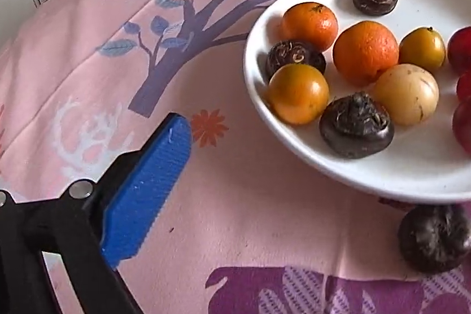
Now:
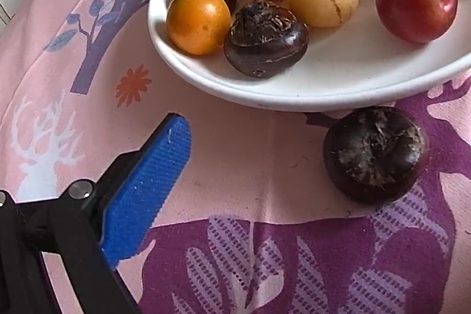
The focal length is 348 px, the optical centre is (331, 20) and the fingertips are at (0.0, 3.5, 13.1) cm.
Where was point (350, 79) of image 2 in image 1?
[424, 176]
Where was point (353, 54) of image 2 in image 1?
[425, 152]
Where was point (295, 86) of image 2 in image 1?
[379, 173]
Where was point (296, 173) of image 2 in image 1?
[367, 240]
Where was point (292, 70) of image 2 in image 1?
[376, 157]
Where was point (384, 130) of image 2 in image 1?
[450, 221]
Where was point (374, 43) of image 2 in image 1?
[443, 147]
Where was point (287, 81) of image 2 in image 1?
[372, 166]
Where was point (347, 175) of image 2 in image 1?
[419, 250]
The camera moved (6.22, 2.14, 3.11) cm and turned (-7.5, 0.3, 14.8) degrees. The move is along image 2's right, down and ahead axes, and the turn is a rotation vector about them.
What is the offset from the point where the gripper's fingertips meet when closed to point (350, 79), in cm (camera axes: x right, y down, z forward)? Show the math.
In image 1: (424, 176)
Lens distortion: too large to triangulate
Depth by eye ≈ 16.7 cm
Right of the camera = (x - centre x) · depth / focal length = (350 - 331) · 16.7 / 348 = 0.9 cm
Down from the camera = (y - centre y) · depth / focal length = (79 - 20) · 16.7 / 348 = 2.8 cm
From the fingertips = (right, down, depth) - fingertips = (0.9, 2.8, 16.7) - (0.0, 3.5, 13.1) = (0.9, -0.7, 3.6) cm
Between the fingers? no
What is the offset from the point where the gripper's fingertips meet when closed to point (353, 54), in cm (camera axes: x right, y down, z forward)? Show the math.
In image 1: (425, 152)
Lens distortion: too large to triangulate
Depth by eye ≈ 18.1 cm
Right of the camera = (x - centre x) · depth / focal length = (353 - 331) · 18.1 / 348 = 1.1 cm
Down from the camera = (y - centre y) · depth / focal length = (54 - 20) · 18.1 / 348 = 1.8 cm
From the fingertips = (right, down, depth) - fingertips = (1.1, 1.8, 18.1) - (0.0, 3.5, 13.1) = (1.1, -1.7, 5.0) cm
Between the fingers? no
